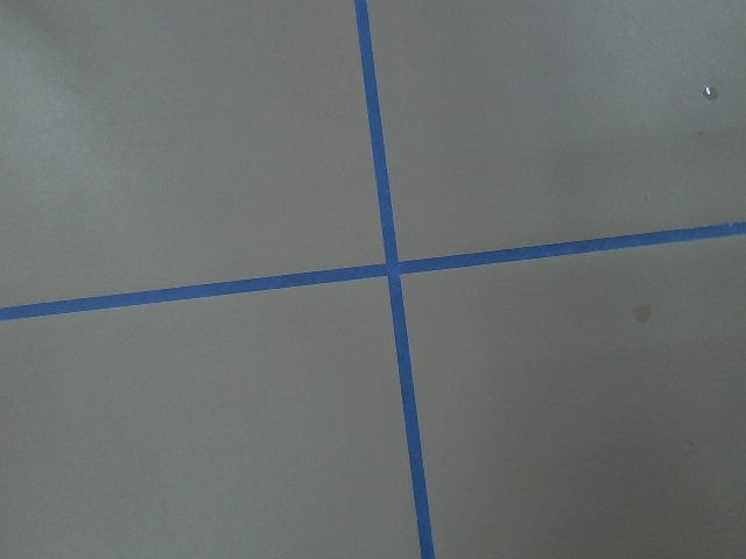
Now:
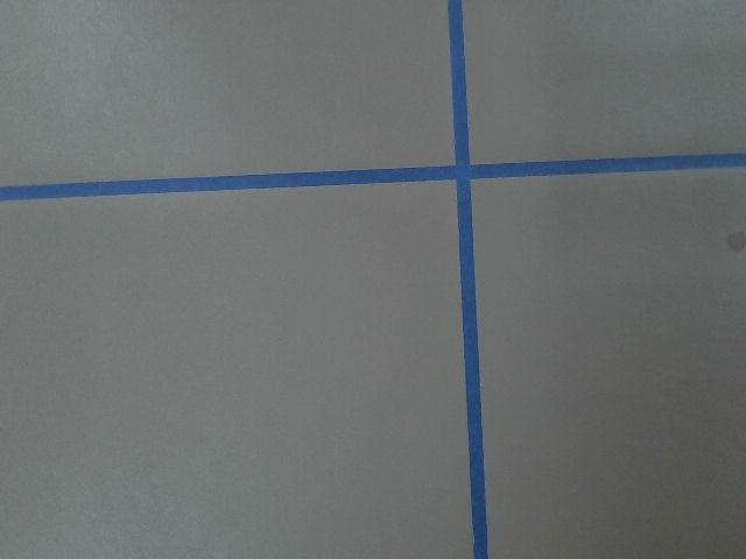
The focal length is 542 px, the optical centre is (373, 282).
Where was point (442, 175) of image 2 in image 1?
[374, 272]
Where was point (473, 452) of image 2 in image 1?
[423, 526]
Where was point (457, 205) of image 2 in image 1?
[390, 298]
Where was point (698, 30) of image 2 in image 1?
[589, 130]
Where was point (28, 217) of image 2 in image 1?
[1, 337]
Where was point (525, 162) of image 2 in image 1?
[447, 256]
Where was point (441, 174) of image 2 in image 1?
[373, 271]
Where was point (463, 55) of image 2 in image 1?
[385, 166]
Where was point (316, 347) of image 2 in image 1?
[271, 438]
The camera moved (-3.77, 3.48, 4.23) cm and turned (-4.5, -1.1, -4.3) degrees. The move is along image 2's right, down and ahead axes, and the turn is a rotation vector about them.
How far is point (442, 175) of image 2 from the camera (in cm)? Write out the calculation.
Same point in image 1: (374, 272)
Lens distortion: small
Corrected for the turn = (374, 272) rotated by (4.5, 1.1, 4.3) degrees = (387, 230)
Disparity in x = 387 - 442 = -55 px
Pixels from centre = 387 - 373 = 14 px
Depth = (focal length * move right - pixels from centre * move ahead) / disparity = (542 * (-3.77) - 14 * 4.23) / (-55) = (-2043.34 - 59.22) / (-55) = -2102.56 / (-55) = 38.2 cm
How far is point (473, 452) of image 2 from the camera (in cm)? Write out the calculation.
Same point in image 1: (423, 526)
Lens distortion: small
Corrected for the turn = (423, 526) rotated by (4.5, 1.1, 4.3) degrees = (415, 480)
Disparity in x = 415 - 473 = -58 px
Pixels from centre = 415 - 373 = 42 px
Depth = (focal length * move right - pixels from centre * move ahead) / disparity = (542 * (-3.77) - 42 * 4.23) / (-58) = (-2043.34 - 177.66) / (-58) = -2221 / (-58) = 38.3 cm
